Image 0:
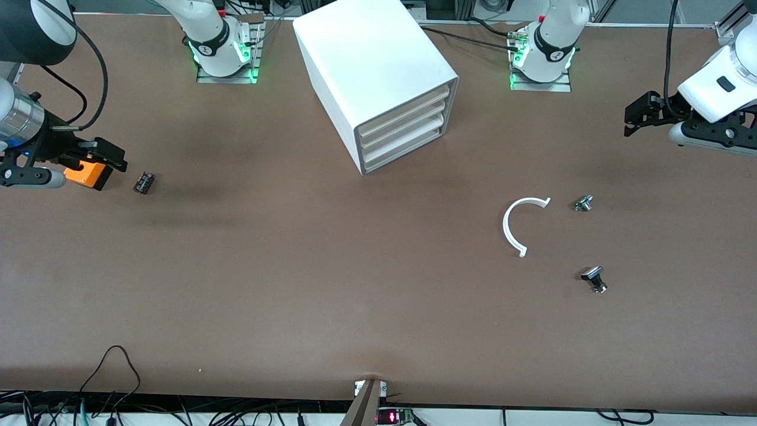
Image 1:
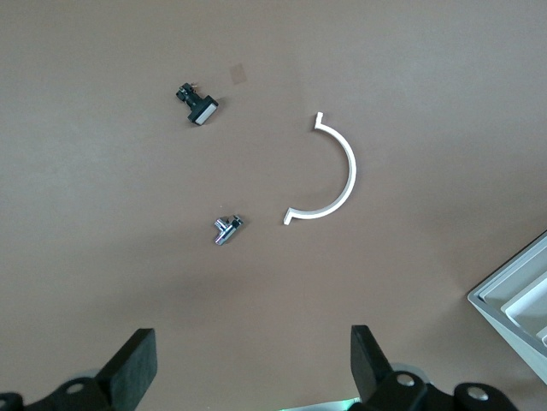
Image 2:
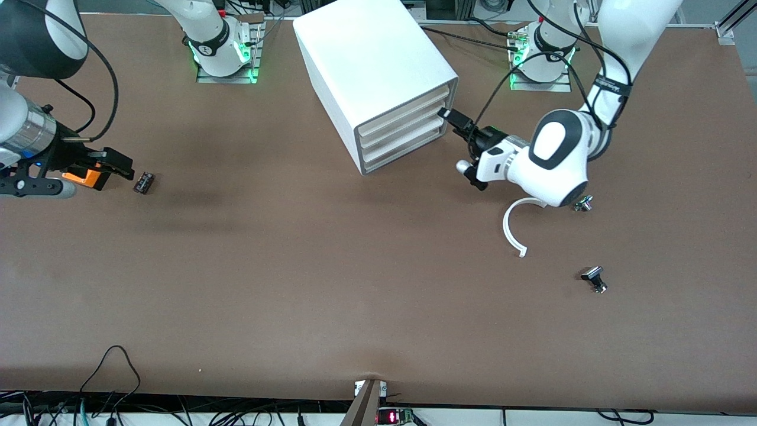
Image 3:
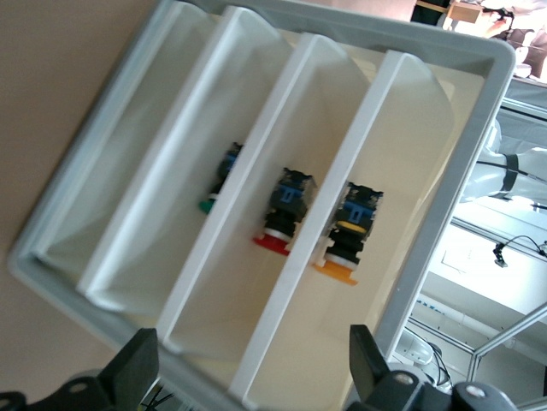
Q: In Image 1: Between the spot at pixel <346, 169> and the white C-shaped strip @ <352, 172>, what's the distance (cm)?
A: 1.7 cm.
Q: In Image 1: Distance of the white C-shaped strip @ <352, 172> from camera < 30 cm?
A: No.
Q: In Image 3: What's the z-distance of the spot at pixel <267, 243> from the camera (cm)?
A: 30.2 cm.
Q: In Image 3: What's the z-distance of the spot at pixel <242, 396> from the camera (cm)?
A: 19.8 cm.
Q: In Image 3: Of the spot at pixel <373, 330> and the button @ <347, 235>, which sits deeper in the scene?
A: The button @ <347, 235>.
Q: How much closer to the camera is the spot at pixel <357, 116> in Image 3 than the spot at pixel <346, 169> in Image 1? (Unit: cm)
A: 35.2 cm.
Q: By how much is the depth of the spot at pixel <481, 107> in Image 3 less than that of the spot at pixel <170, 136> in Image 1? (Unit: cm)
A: 36.3 cm.
